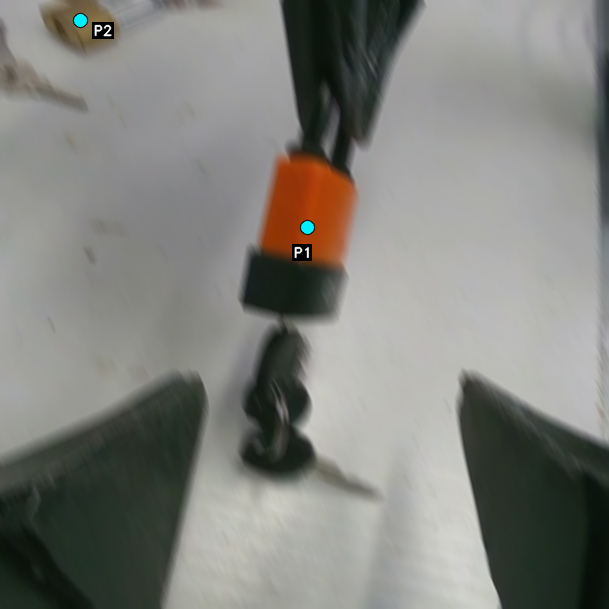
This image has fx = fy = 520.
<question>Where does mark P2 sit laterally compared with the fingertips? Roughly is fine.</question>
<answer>0.14m left</answer>
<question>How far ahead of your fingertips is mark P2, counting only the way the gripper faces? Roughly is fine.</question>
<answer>0.22m</answer>
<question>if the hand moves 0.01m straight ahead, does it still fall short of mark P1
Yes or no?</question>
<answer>yes</answer>
